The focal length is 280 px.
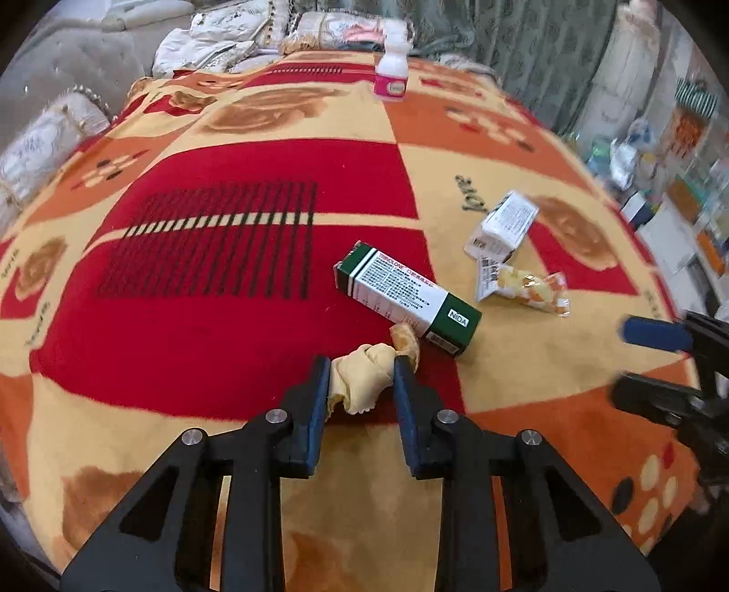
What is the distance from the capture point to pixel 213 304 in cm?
13.7

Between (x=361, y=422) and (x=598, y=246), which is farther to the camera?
(x=598, y=246)

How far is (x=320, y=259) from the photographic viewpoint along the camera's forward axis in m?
0.16

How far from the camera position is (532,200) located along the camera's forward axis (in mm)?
236

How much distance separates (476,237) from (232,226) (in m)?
0.16

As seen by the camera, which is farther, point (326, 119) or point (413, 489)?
point (326, 119)

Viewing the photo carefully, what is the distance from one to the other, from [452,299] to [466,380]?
0.135ft

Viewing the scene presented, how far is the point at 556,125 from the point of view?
156.5 cm

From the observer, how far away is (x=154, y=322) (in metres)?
0.12

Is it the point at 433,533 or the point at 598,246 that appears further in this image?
the point at 598,246

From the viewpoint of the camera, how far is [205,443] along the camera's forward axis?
0.205 feet

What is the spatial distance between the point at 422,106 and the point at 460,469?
0.44m

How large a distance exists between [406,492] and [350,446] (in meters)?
0.03

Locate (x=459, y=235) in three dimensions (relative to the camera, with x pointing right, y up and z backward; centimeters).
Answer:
(7.0, 4.5, -18.8)

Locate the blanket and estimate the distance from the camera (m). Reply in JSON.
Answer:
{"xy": [219, 328], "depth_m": 0.129}

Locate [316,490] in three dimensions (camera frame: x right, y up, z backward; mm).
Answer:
(-18, -79, -95)

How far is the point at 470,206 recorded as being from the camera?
0.692ft

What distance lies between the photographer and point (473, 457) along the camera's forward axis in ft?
0.20
